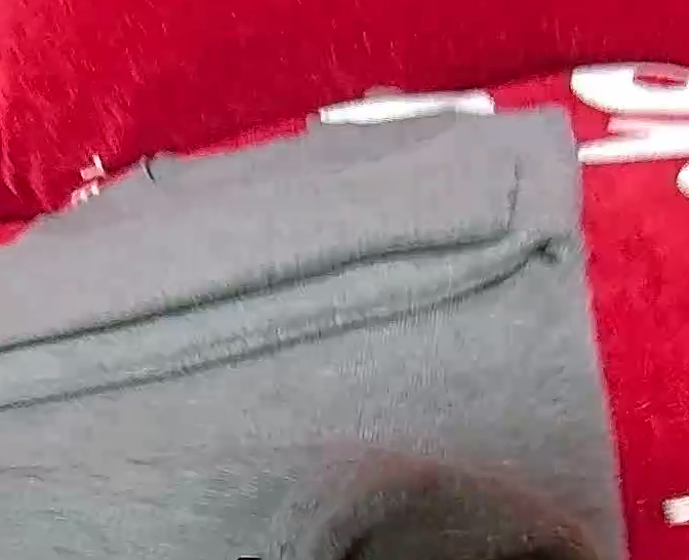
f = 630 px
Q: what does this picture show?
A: it's a close-up of some grey fabric laid over a red cloth with white markings.
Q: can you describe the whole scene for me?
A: a piece of grey fabric with dark seam-like lines is lying on a bright red cloth that has some white markings. a dark, blurry shape pokes in at the bottom edge, probably part of the gripper. the picture is a bit blurry overall.
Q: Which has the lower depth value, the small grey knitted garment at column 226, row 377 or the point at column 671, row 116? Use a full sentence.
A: Of the small grey knitted garment at column 226, row 377 and the point at column 671, row 116, the one in front from the camera's view is the small grey knitted garment at column 226, row 377.
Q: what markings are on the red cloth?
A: it has white shapes on it, some of which look like parts of letters.
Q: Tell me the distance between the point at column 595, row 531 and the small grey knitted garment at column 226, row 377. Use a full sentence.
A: The actual distance between the point at column 595, row 531 and the small grey knitted garment at column 226, row 377 is close to 147 millimetres.
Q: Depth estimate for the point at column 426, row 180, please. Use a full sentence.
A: The estimated depth of the point at column 426, row 180 from the camera is 295 millimetres.
